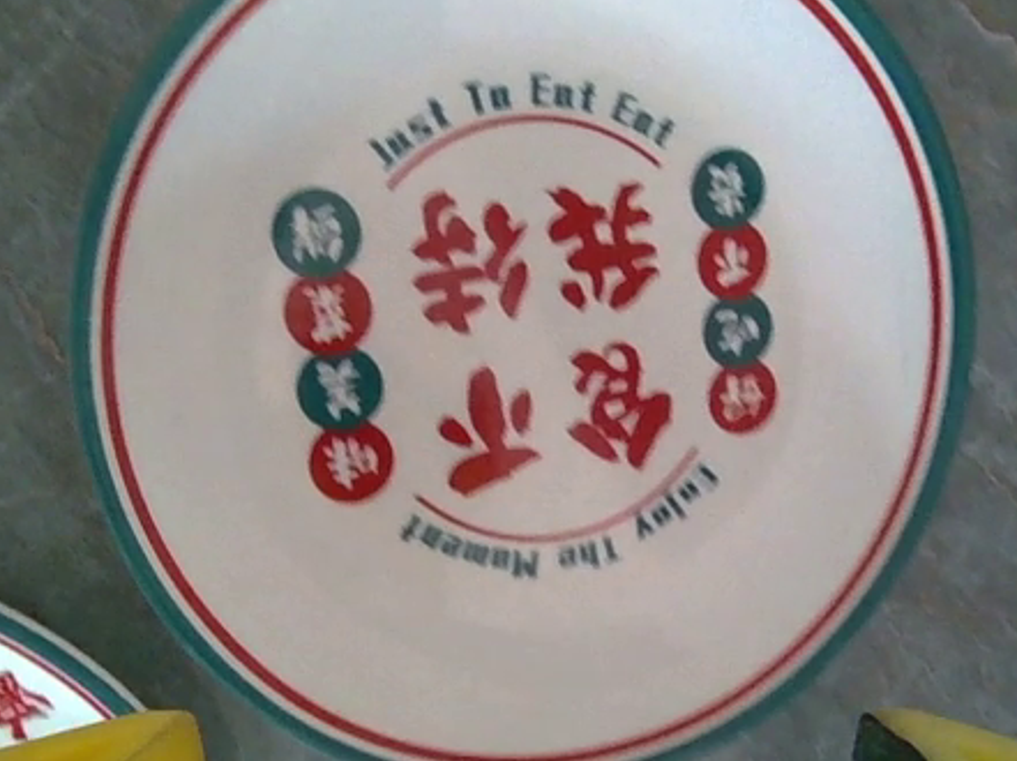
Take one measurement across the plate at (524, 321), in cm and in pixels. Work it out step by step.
True span ≈ 18.2 cm
Opposite edges: (74, 327), (969, 327)
Span in the image = 969 - 74 = 895 px
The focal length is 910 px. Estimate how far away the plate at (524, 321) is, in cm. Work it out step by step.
Distance = focal length * true span / span in the image = 910 * 18.2 / 895 = 18.5 cm
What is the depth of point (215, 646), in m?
0.17
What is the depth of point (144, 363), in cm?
16.0
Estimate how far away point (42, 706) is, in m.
0.16
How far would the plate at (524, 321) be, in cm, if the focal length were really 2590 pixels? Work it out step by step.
Distance = focal length * true span / span in the image = 2590 * 18.2 / 895 = 52.7 cm
